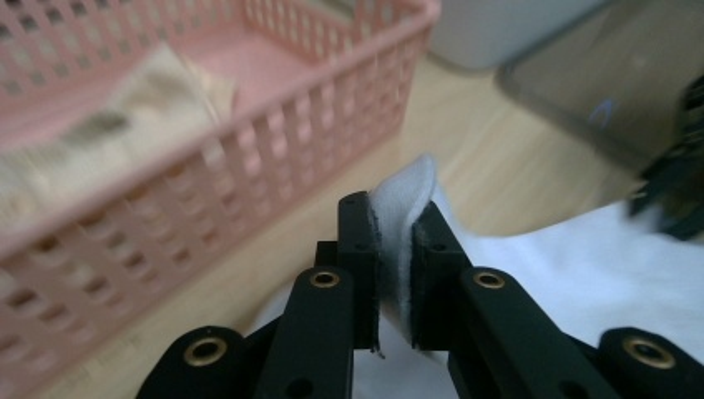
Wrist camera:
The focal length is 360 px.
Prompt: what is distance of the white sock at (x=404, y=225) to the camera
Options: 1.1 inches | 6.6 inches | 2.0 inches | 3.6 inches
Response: 3.6 inches

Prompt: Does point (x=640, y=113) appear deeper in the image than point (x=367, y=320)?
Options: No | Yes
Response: Yes

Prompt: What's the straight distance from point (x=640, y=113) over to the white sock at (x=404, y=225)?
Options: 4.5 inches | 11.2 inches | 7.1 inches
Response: 11.2 inches

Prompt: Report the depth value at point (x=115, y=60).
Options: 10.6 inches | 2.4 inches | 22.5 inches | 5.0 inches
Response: 10.6 inches

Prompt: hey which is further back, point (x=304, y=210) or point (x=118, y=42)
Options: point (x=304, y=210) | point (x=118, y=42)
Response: point (x=118, y=42)

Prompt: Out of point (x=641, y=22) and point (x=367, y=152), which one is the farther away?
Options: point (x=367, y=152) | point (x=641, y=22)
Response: point (x=641, y=22)

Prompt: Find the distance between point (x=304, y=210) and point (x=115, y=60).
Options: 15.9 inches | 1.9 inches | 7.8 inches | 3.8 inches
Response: 7.8 inches

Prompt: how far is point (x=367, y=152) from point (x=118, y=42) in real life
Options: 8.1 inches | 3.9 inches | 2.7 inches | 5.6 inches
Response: 8.1 inches

